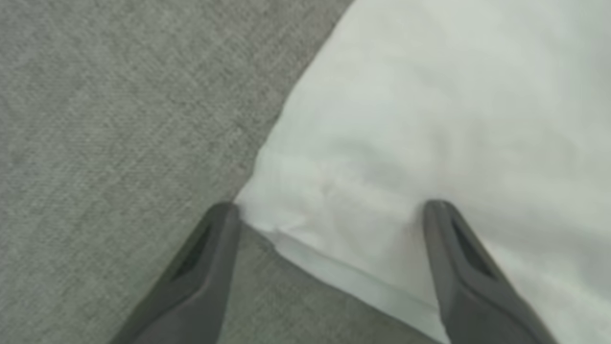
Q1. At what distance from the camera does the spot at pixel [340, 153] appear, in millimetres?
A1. 96 mm

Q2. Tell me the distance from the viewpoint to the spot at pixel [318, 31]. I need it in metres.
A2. 0.095 m

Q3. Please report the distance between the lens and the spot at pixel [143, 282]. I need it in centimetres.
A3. 10.4 cm

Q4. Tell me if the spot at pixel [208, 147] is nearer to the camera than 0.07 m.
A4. No

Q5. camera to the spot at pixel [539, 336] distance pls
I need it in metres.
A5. 0.068 m

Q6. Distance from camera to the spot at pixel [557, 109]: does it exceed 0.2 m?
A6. No

